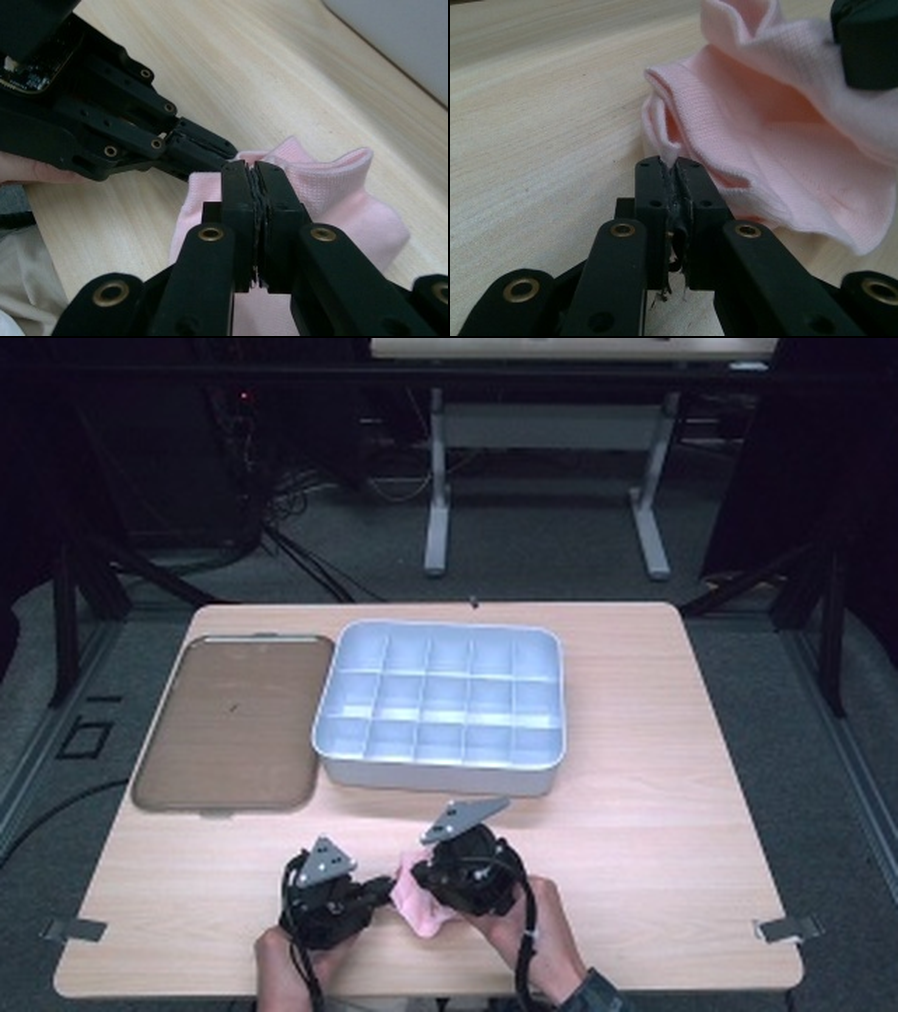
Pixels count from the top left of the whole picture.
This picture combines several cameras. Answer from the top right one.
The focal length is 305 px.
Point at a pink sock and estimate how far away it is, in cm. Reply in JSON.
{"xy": [764, 161], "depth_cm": 10.2}
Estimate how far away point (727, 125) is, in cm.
10.4
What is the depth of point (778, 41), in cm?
8.1
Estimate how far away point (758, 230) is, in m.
0.067
